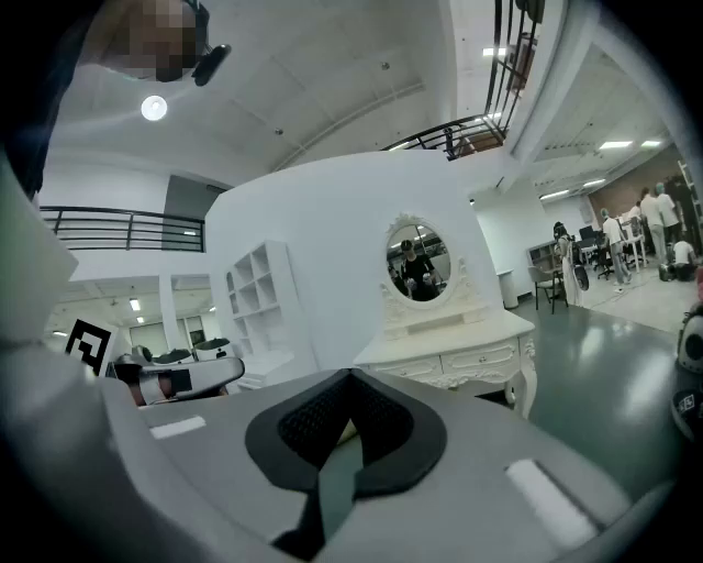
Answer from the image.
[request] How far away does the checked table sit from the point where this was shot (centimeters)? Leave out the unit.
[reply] Not in frame
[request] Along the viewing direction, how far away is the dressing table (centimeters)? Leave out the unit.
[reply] 70.7
